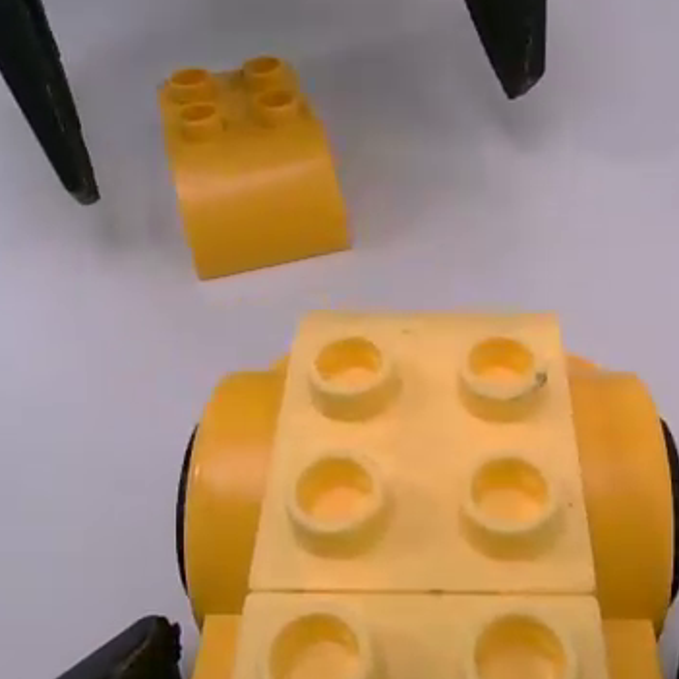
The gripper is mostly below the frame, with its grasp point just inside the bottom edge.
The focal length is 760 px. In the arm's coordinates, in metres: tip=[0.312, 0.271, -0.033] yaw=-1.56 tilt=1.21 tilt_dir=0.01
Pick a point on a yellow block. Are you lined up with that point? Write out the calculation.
Yellow block: pixel (250, 157)
Where the gripper would land if it went straight down: (431, 658)
Offset right in the image ≈ -0.035 m
Offset up in the image ≈ 0.097 m
Image right, in the arm's axes = (cos(yaw), sin(yaw)) = (cos(-1.56), sin(-1.56)) = (0.011, -1.000)
Image up, in the arm's axes = (-sin(yaw), cos(yaw)) = (1.000, 0.011)
Move = offset right * image right + offset up * image up = -0.035 * (0.011, -1.000) + 0.097 * (1.000, 0.011) = (0.097, 0.036) m
New position = tip + move = (0.312, 0.271) + (0.097, 0.036) = (0.409, 0.307) m
Distance to move = sqrt(0.097^2 + 0.036^2) = 0.103 m
Lined up (within 0.02 m)? 0.103 >= 0.02, so no
